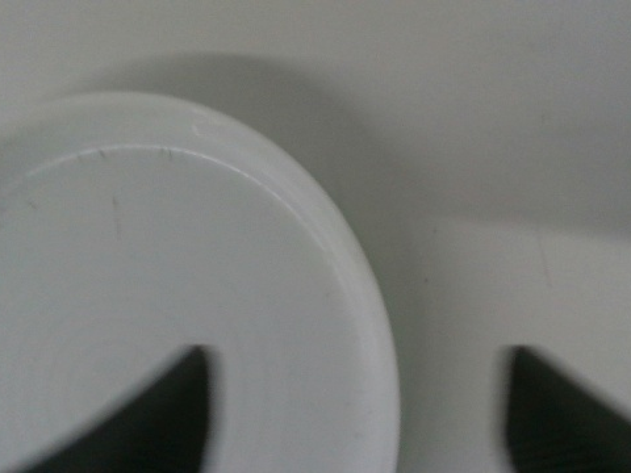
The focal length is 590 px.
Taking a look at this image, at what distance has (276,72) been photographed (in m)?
0.20

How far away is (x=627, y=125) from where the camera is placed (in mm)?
172

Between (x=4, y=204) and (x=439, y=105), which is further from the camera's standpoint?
(x=4, y=204)

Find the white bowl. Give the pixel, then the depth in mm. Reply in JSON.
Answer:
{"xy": [99, 291], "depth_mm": 197}

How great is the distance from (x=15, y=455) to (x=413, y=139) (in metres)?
0.16

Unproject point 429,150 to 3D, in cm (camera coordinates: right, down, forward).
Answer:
(3.5, -2.7, 18.3)

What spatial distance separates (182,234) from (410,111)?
3.30 inches

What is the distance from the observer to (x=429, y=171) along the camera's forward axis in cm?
18.3

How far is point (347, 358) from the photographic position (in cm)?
17.8

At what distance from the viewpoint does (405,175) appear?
18.4 centimetres

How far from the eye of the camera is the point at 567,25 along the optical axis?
181 millimetres

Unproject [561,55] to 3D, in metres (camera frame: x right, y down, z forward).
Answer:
(0.074, -0.054, 0.180)

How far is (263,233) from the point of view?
0.19 metres

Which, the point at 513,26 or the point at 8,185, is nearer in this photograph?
the point at 513,26

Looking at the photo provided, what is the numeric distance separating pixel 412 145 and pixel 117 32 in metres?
0.11

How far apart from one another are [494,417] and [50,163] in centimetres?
16.8

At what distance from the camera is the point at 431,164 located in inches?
7.18

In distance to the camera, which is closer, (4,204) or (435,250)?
(435,250)
